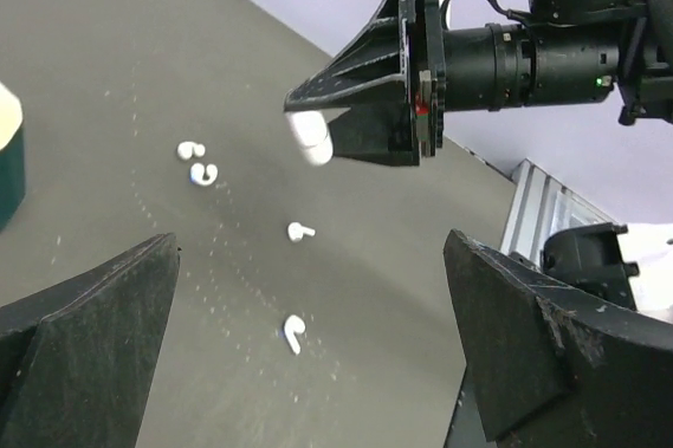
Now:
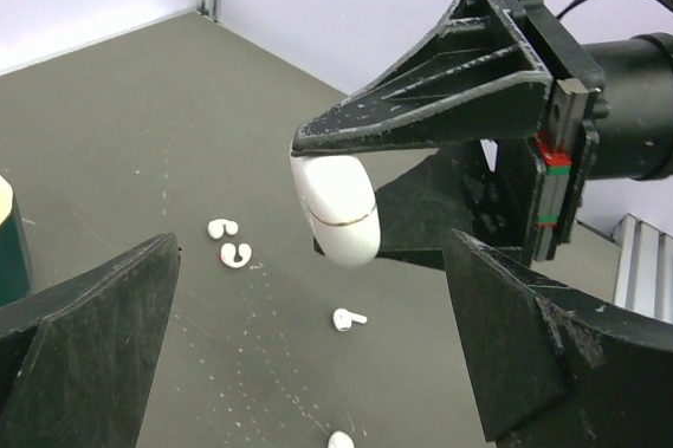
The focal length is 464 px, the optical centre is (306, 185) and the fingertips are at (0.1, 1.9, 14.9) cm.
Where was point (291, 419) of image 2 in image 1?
[254, 306]
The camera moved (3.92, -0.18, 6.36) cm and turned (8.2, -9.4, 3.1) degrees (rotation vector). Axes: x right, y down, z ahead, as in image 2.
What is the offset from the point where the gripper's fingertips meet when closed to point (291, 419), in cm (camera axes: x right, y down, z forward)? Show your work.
In image 1: (254, 306)
Lens distortion: small
With the camera's turn undone = (254, 306) rotated by (-8.2, 9.4, -3.1) degrees = (339, 380)
Disparity in x = 339 − 291 = 48 px
Pixels from centre = 339 − 306 = 33 px
Depth = (focal length × move right − pixels from centre × move ahead) / disparity = (464 × 3.92 − 33 × 6.36) / 48 = (1818.88 − 209.88) / 48 = 1609 / 48 = 33.5 cm
Right of the camera ≈ -1.1 cm
Down from the camera ≈ 17.1 cm
Offset = (right, down, depth) − fingertips = (-1.1, 17.1, 33.5) − (0.1, 1.9, 14.9) = (-1.2, 15.2, 18.6) cm
Is that point where the fingertips would close? no
